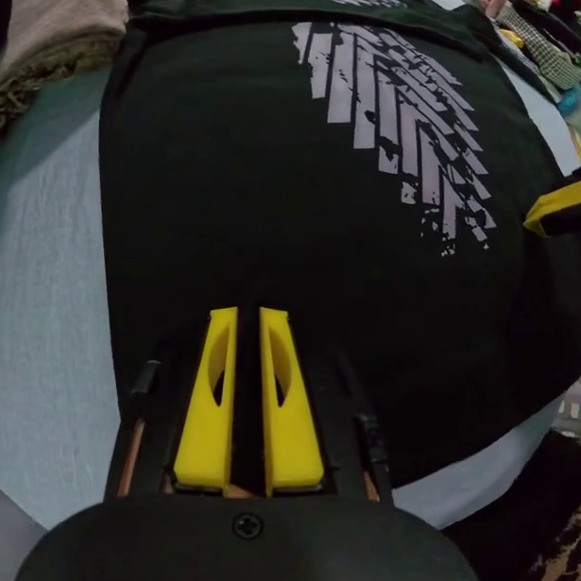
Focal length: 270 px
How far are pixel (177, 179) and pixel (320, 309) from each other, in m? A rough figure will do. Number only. 0.14
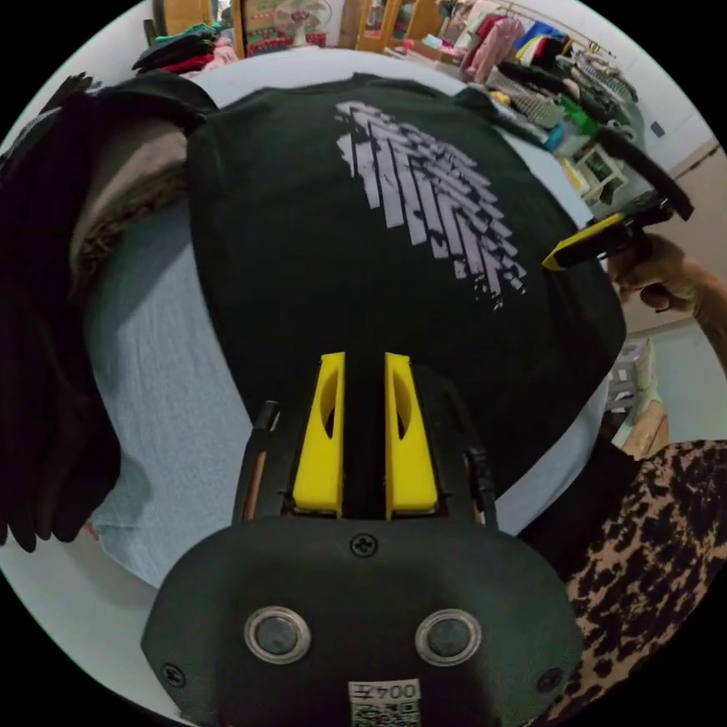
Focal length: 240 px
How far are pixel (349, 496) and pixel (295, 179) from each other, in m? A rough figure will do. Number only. 0.31
